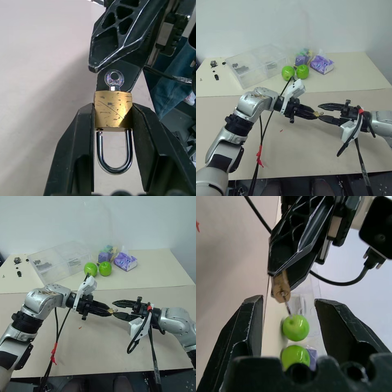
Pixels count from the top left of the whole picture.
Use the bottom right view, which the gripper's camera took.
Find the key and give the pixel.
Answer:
(286, 303)

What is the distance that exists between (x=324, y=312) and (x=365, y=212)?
0.12 metres

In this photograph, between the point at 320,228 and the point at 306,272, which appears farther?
the point at 306,272

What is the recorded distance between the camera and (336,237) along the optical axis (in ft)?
0.47

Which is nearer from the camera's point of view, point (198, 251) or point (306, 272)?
point (306, 272)

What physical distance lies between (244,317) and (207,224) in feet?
0.65

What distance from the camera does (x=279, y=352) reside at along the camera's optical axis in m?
0.41

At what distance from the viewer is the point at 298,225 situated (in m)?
0.09

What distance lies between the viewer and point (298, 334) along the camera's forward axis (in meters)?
0.41

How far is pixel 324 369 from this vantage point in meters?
0.05

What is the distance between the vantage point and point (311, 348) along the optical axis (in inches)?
20.04

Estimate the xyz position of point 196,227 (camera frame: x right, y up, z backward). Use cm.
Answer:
(-12.1, 8.3, -18.8)

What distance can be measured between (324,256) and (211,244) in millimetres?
154

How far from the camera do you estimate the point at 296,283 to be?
0.12m

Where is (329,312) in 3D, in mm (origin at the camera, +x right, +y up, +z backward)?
(19, -10, -89)

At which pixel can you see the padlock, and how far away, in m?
[280, 285], 0.088 m

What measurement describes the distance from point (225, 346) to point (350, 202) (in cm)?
12.3

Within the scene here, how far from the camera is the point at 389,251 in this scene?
14.6cm

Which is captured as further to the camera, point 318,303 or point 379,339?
point 318,303
